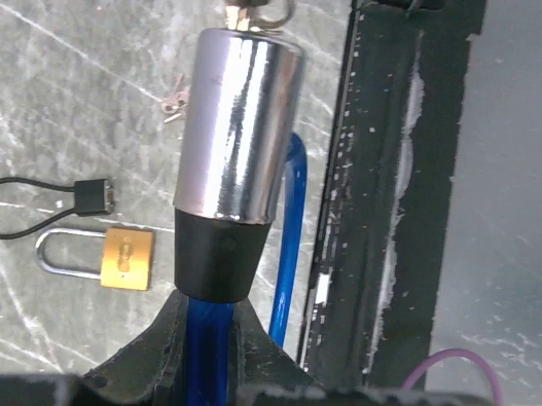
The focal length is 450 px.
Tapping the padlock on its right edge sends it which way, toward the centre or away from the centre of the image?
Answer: Away from the centre.
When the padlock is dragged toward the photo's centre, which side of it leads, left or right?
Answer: Right.
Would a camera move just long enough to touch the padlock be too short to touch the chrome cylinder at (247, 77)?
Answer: No.
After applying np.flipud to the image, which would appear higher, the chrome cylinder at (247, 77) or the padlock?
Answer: The padlock.
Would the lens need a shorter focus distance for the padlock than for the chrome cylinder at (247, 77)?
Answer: No.
